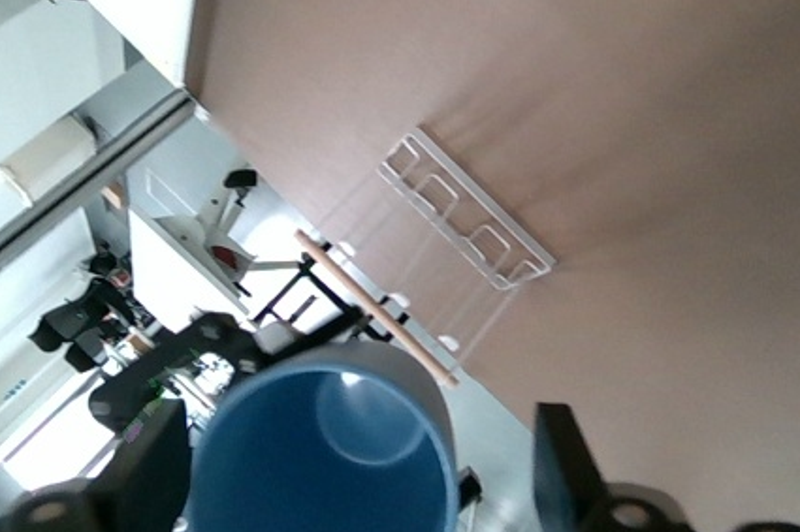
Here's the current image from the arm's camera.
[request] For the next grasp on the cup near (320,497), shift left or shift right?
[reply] Left, that's it.
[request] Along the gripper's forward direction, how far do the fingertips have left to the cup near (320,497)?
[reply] I'd say 9.0 centimetres.
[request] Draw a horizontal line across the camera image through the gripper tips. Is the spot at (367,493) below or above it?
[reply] The spot at (367,493) appears below the gripper tips in the camera image.
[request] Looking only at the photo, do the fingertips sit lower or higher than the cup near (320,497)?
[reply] The fingertips are higher in the photo.
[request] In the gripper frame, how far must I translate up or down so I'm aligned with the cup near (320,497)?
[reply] You need 7.1 centimetres down.
